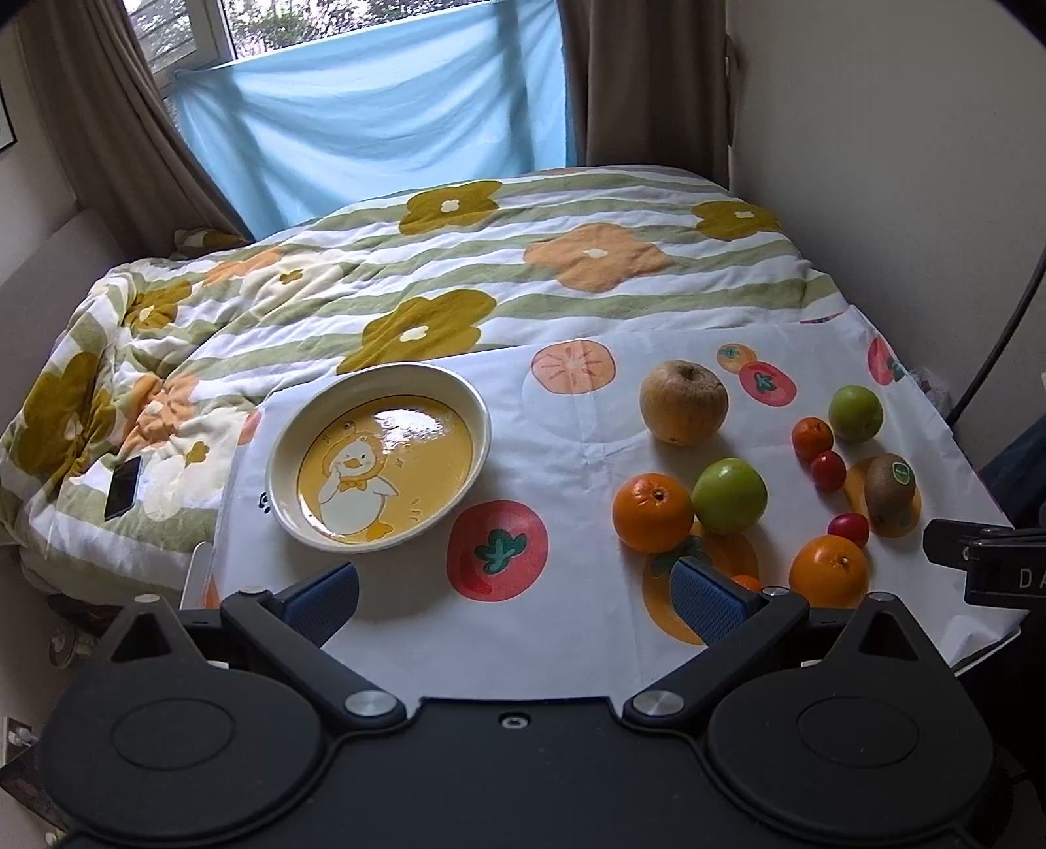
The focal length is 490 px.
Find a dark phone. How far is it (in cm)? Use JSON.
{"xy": [125, 479], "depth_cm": 70.4}
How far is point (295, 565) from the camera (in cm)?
35.9
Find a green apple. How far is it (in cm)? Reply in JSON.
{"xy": [727, 496], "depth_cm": 31.2}
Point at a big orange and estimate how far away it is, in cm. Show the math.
Pixel: (652, 514)
Opposite edges: (652, 473), (652, 553)
Size in pixels = 553 - 473 = 80 px
Physical size ~ 5.6 cm
Depth = focal length * physical size / size in pixels = 490 * 5.6 / 80 = 34.3 cm
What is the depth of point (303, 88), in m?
1.121
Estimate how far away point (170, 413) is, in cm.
81.1
